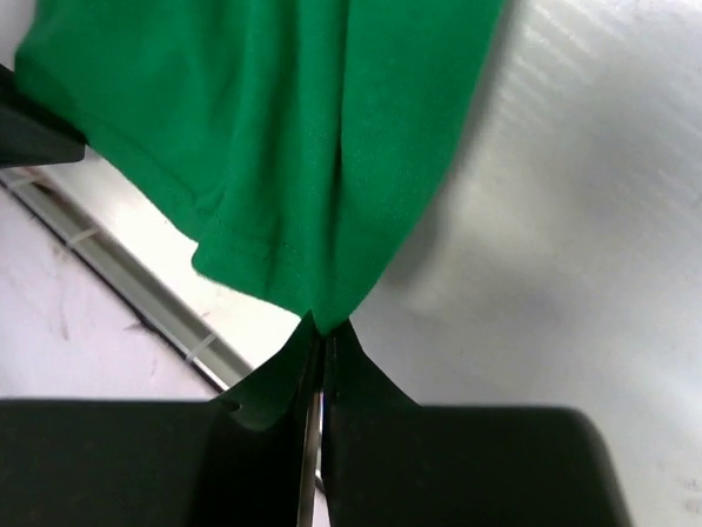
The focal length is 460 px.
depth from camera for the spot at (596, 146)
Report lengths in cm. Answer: 10.6 cm
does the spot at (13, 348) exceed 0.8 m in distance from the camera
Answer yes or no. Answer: No
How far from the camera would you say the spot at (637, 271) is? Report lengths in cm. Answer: 11.3 cm
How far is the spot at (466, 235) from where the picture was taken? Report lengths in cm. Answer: 13.2 cm
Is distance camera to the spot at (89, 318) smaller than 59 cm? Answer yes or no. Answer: Yes
